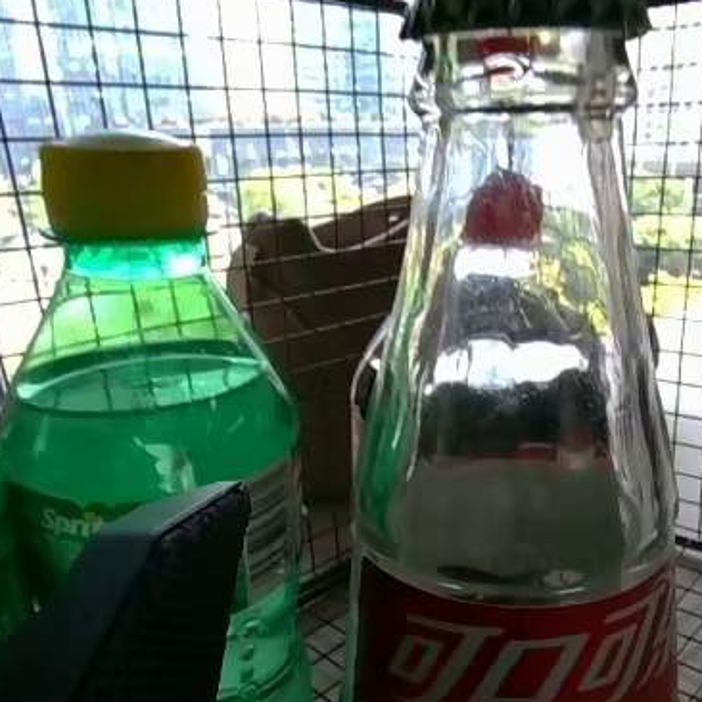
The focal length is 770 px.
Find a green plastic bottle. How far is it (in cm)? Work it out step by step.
Location: (160, 451)
Opposite edges: (26, 519), (298, 418)
Size in pixels = sqrt((298 - 26)^2 + (519 - 418)^2) = 290 px
Actual size: about 6.0 cm
Distance from the camera = focal length * actual size / size in pixels = 770 * 6.0 / 290 = 15.9 cm
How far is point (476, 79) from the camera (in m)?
0.092
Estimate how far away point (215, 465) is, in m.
0.152
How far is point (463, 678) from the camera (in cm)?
9.8
